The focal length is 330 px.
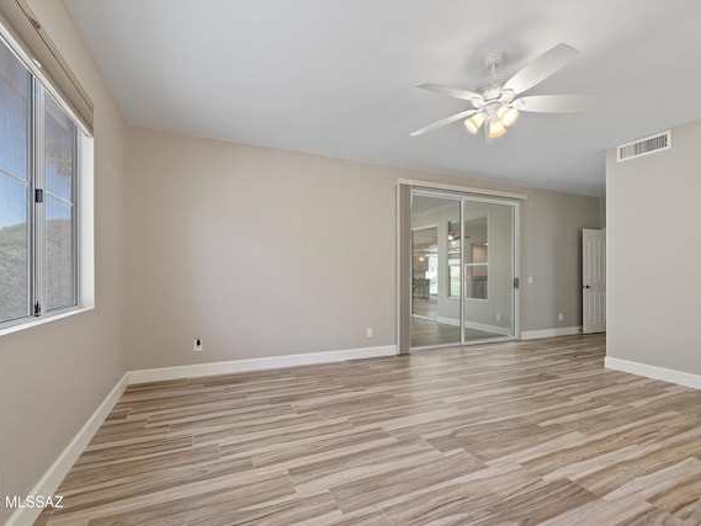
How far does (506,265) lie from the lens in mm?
6014

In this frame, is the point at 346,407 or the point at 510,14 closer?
the point at 510,14

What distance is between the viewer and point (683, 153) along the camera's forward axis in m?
3.56

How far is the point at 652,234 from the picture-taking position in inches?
150

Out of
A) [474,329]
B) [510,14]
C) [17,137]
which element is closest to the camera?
[17,137]

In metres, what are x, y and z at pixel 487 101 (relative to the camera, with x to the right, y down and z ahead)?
(0.99, -1.17, 2.43)

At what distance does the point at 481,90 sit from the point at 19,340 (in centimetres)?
322

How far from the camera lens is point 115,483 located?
6.10 ft

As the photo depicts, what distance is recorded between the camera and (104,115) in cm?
268

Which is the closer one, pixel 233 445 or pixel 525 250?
pixel 233 445

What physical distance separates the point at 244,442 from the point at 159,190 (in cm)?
281

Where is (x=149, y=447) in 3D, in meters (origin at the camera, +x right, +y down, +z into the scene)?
(-1.35, 1.24, 2.25)

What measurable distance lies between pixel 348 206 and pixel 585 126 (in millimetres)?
2813

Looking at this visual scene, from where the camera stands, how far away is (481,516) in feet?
5.28

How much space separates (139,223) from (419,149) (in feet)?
11.0

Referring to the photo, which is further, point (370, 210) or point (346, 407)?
point (370, 210)

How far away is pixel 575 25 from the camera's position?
203 cm

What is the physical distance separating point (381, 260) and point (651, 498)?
349 cm

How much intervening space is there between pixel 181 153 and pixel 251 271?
1540 mm

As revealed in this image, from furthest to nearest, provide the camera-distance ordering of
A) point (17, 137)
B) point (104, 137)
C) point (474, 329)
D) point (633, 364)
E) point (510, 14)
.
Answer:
point (474, 329) → point (633, 364) → point (104, 137) → point (510, 14) → point (17, 137)

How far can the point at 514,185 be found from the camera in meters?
5.87

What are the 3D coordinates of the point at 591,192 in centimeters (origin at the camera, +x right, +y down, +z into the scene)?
(460, -134, 639)

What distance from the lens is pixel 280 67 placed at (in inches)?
98.6
